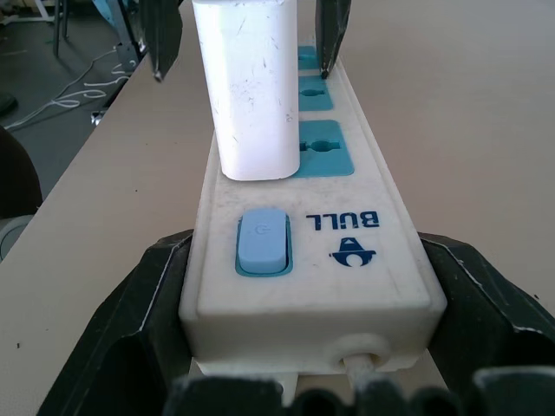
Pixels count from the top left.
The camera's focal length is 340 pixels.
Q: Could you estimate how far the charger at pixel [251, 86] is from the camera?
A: 0.080 m
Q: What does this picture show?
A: A white power strip with blue sockets and a white plug-in block sits on a light tabletop, with black gripper parts around it.
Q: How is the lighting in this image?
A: The scene is evenly lit, bright enough to see the tabletop clearly.
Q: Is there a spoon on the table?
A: No, there isn't.
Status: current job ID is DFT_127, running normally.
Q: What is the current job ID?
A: The current job ID is DFT_127.
